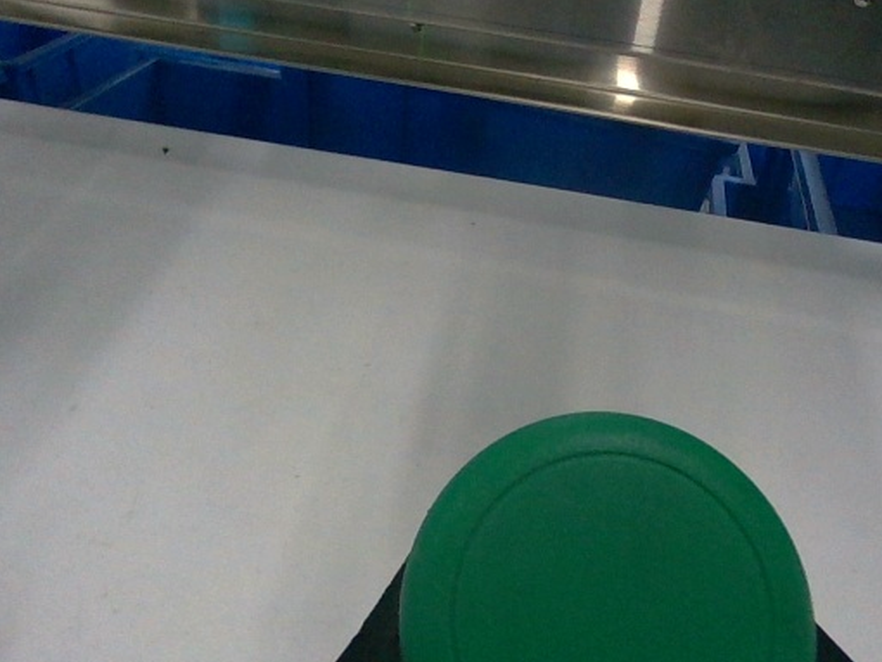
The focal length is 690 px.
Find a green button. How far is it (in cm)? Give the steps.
Location: (609, 595)
Opposite edges: (403, 585), (806, 585)
Size in pixels = 806 − 403 = 403 px
True size ≈ 3.8 cm
Depth = focal length × true size ÷ size in pixels = 690 × 3.8 ÷ 403 = 6.5 cm
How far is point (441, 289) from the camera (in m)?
0.376
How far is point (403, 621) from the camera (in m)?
0.065
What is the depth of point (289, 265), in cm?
37.9
